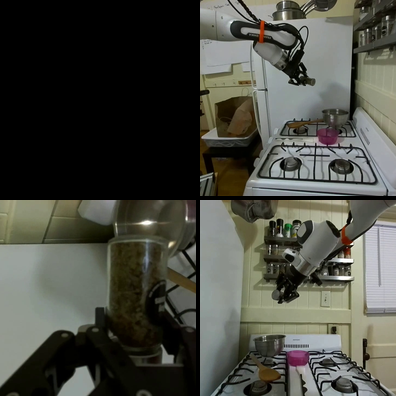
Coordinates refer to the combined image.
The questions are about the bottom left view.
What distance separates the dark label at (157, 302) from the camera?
~5.6 inches
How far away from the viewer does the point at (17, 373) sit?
~3.4 inches
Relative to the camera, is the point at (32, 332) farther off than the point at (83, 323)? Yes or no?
no
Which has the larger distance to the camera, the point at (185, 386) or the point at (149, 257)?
the point at (149, 257)
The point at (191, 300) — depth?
~17.3 inches
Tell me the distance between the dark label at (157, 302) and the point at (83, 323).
~12.1 inches
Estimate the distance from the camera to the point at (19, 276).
~16.7 inches
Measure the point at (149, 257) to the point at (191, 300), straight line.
~13.7 inches
